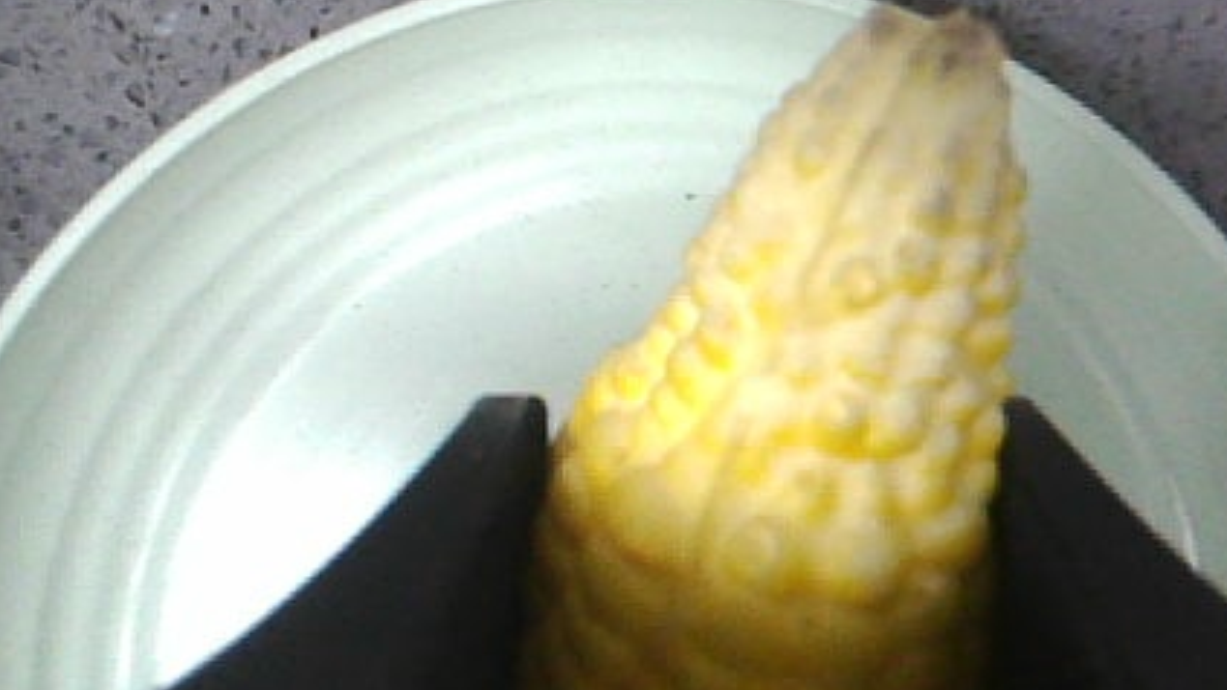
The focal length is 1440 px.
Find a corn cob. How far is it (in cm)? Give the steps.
Location: (755, 598)
Opposite edges: (559, 435), (993, 473)
Apparent size = √((993 - 559)² + (473 - 435)²) = 436 px
True size ≈ 3.2 cm
Distance from the camera = focal length · true size / apparent size = 1440 · 3.2 / 436 = 10.6 cm
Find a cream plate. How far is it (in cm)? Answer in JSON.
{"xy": [433, 207], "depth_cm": 21.6}
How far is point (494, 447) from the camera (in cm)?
10.4
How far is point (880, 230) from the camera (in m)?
0.10
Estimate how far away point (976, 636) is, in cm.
10.5
